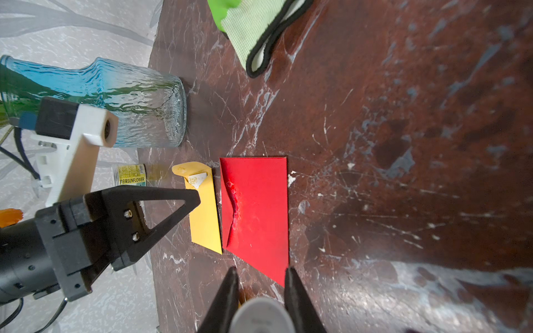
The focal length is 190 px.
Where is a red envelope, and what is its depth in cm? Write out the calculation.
Position in the image: (254, 178)
Edge pixels: (253, 158), (256, 268)
Apparent size = sqrt((256 - 253)^2 + (268 - 158)^2) = 110 px
Physical size ≈ 10.9 cm
Depth = focal length * physical size / apparent size = 190 * 10.9 / 110 = 18.8 cm
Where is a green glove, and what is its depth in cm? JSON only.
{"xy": [254, 21], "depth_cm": 16.7}
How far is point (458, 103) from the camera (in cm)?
8.3
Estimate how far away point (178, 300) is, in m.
0.43
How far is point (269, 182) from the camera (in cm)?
17.5
